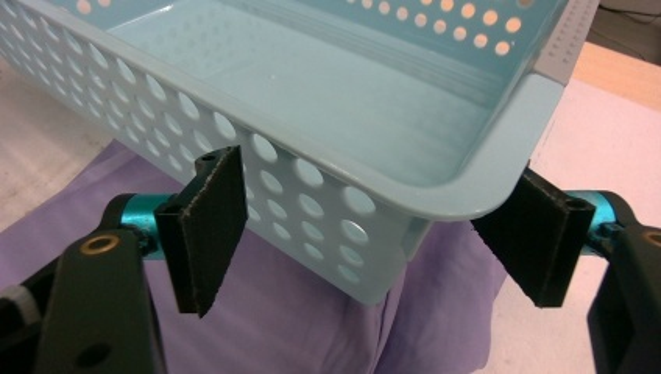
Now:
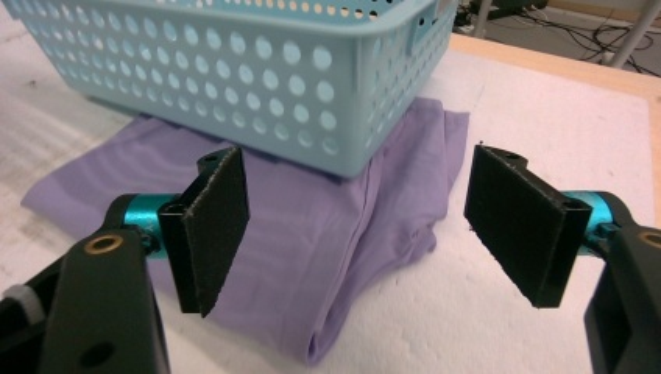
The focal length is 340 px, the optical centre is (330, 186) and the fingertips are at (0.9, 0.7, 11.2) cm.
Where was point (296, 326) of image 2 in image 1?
out of view
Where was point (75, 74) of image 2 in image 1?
[32, 70]
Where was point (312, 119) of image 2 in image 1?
[329, 242]
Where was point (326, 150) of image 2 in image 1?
[342, 273]
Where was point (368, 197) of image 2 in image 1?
[386, 321]
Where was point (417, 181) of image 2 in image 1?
[451, 304]
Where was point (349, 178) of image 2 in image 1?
[365, 306]
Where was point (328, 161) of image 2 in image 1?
[342, 282]
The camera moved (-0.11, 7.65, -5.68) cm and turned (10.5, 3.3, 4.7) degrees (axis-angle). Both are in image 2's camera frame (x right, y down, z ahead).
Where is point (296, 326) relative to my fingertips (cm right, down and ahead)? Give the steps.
Same point in image 1: out of view, so can't triangulate
Estimated depth ≈ 15.3 cm
Right of the camera = (x - centre x) * depth / focal length = (296 - 330) * 15.3 / 340 = -1.5 cm
Down from the camera = (y - centre y) * depth / focal length = (326 - 186) * 15.3 / 340 = 6.3 cm
Offset = (right, down, depth) - fingertips = (-1.5, 6.3, 15.3) - (0.9, 0.7, 11.2) = (-2.4, 5.6, 4.1) cm
Between the fingers? no
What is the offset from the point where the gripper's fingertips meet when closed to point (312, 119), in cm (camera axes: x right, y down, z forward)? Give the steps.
Same point in image 1: (329, 242)
Lens distortion: small
Corrected for the turn = (329, 242) rotated by (-10.5, -3.3, -4.7) degrees = (316, 310)
Parallax in y = 310 - 119 = 191 px
Pixels from centre = 310 - 186 = 124 px
Depth = (focal length * move down - pixels from centre * move ahead) / parallax = (340 * 7.65 - 124 * (-5.68)) / 191 = (2601 - (-704.32)) / 191 = 3305.32 / 191 = 17.3 cm
Right of the camera = (x - centre x) * depth / focal length = (312 - 330) * 17.3 / 340 = -0.9 cm
Down from the camera = (y - centre y) * depth / focal length = (119 - 186) * 17.3 / 340 = -3.4 cm
Offset = (right, down, depth) - fingertips = (-0.9, -3.4, 17.3) - (0.9, 0.7, 11.2) = (-1.8, -4.1, 6.1) cm
Between the fingers? no
